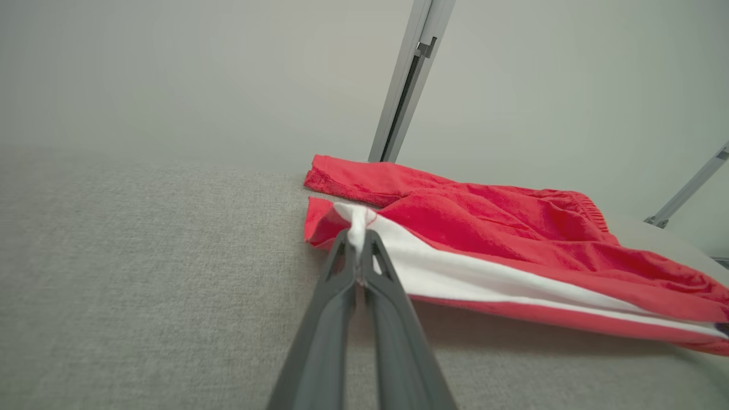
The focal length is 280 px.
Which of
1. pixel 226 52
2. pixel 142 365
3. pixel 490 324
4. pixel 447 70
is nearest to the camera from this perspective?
pixel 142 365

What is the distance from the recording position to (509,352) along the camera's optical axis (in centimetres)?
16.9

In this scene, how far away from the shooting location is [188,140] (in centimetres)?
54.0

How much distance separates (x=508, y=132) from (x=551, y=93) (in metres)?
0.116

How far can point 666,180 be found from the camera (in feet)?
2.762

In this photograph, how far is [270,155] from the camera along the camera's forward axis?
588 mm

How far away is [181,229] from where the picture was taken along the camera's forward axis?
18.3 centimetres

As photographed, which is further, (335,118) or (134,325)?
(335,118)

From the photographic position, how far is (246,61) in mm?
475

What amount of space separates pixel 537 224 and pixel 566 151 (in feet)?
1.890

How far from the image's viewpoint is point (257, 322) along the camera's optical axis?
144 mm

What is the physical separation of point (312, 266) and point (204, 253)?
0.067m

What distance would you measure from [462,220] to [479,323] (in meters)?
0.076

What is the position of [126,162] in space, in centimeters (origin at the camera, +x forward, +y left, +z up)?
(23.6, 20.9, 4.9)

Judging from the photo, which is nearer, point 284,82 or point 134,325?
point 134,325

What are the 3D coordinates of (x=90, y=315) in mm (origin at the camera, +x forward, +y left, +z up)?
(125, 129, -46)

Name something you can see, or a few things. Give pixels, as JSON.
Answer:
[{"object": "garment", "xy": [512, 238]}]

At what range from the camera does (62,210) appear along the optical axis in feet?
0.565
